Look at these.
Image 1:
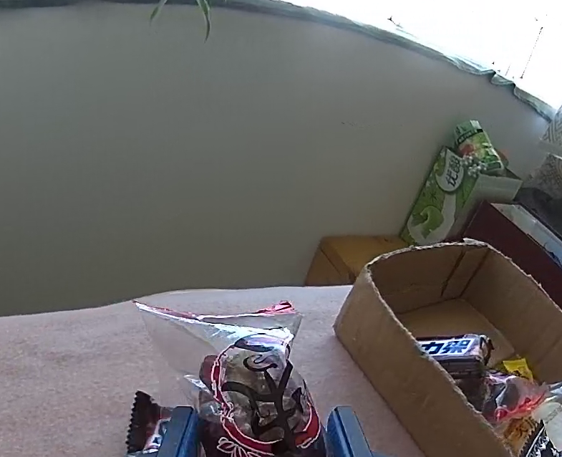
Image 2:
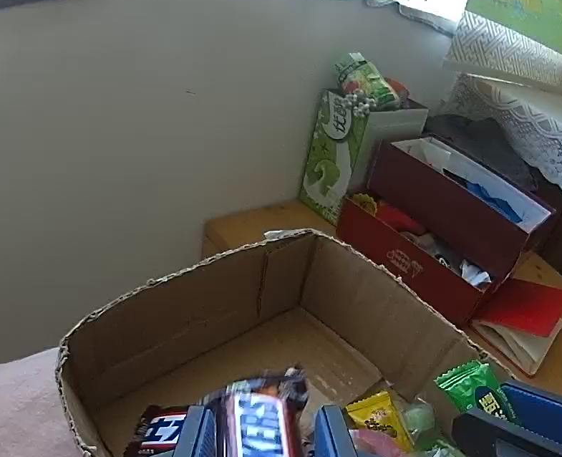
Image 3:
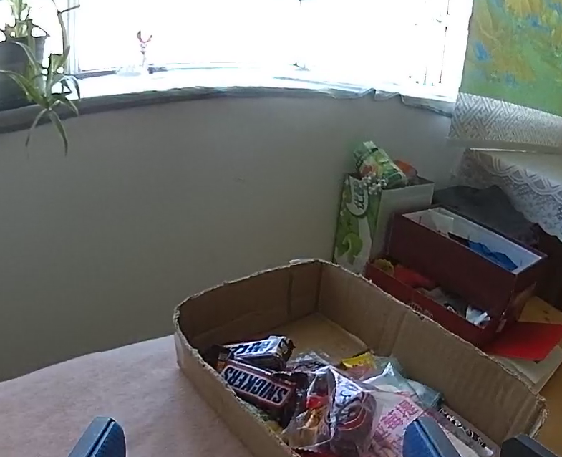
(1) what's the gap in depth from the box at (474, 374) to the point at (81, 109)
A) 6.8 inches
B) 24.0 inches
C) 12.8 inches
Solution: C) 12.8 inches
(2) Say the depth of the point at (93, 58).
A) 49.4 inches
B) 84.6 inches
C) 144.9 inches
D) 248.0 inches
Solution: A) 49.4 inches
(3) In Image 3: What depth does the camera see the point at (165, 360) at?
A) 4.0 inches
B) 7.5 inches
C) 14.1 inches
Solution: C) 14.1 inches
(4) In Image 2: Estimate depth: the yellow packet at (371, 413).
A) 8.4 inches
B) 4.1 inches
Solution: A) 8.4 inches
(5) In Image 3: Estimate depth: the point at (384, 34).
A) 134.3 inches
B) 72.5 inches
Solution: B) 72.5 inches
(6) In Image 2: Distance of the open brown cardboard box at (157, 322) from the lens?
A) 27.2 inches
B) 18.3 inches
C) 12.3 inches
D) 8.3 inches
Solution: D) 8.3 inches
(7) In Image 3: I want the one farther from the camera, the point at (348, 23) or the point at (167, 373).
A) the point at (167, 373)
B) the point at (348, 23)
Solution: B) the point at (348, 23)
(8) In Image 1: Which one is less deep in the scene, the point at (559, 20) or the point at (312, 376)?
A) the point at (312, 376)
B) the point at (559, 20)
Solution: A) the point at (312, 376)
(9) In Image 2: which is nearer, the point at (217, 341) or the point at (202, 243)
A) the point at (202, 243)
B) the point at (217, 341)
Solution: B) the point at (217, 341)
